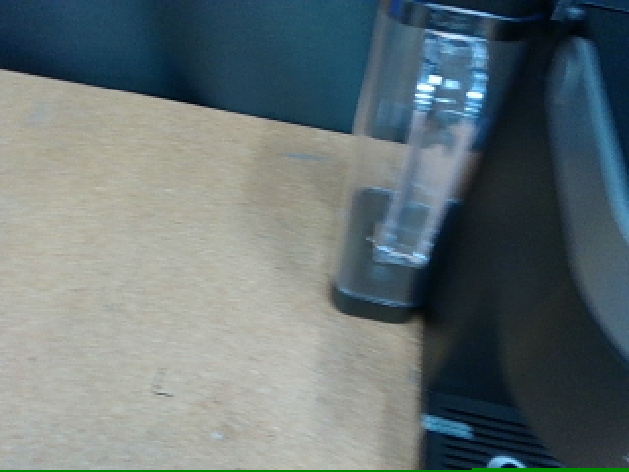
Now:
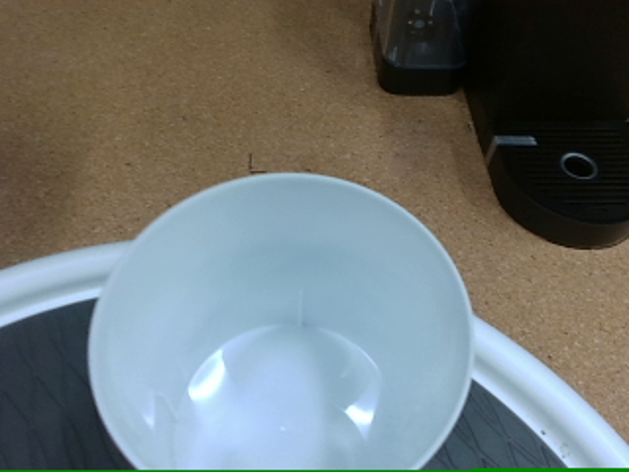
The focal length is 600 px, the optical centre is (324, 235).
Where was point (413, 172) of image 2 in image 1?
[331, 426]
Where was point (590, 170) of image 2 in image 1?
out of view
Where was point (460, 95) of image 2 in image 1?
[415, 327]
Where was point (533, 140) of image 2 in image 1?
[468, 431]
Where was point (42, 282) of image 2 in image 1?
out of view
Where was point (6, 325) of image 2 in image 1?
out of view
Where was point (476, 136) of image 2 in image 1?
[417, 389]
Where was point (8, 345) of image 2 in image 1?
out of view
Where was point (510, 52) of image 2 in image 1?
[450, 337]
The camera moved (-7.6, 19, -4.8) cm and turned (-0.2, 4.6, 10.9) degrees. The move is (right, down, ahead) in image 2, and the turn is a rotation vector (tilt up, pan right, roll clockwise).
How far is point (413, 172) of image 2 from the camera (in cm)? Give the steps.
Match in image 1: (331, 426)
Lens distortion: small
Corrected for the turn = (331, 426) rotated by (0.2, -4.6, -10.9) degrees = (319, 423)
Disparity in y = 423 − 172 = 251 px
Pixels from centre = 423 − 235 = 188 px
Depth = (focal length × move down − pixels from centre × move ahead) / disparity = (600 × 19 − 188 × (-4.8)) / 251 = (11400 − (-902.4)) / 251 = 12302.4 / 251 = 49.0 cm
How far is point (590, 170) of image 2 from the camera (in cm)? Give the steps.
Match in image 1: out of view, so can't triangulate
Estimated depth ≈ 46.6 cm
